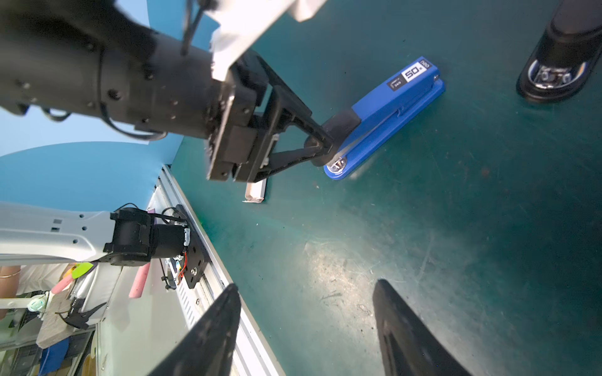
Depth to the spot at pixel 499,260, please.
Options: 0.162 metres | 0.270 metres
0.162 metres
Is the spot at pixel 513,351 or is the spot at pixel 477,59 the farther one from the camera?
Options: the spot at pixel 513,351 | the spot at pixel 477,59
the spot at pixel 477,59
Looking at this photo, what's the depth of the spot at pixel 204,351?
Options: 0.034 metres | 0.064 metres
0.064 metres
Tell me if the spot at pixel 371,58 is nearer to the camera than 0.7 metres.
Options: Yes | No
Yes
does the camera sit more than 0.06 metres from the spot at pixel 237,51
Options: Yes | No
Yes
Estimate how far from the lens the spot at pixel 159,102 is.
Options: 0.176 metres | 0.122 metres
0.122 metres
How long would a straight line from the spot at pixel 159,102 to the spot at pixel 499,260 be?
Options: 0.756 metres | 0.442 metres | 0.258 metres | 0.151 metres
0.258 metres
